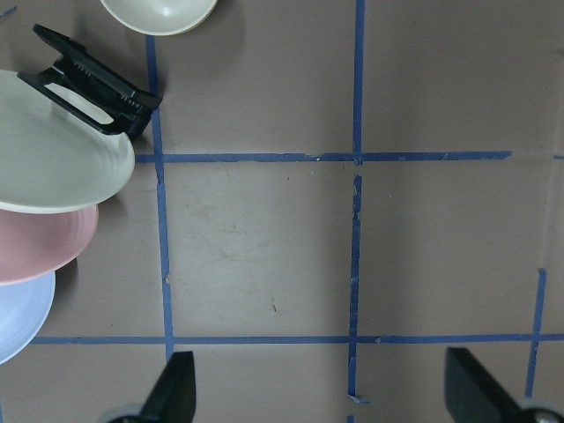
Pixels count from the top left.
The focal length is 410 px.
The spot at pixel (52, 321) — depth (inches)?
21.0 inches
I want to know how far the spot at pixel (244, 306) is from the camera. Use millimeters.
529 millimeters
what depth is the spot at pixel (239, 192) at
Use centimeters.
50.0 centimeters
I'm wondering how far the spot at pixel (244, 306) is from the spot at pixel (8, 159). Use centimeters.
30.7 centimeters
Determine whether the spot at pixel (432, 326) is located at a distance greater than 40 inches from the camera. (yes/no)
No
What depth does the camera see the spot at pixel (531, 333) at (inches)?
21.0 inches
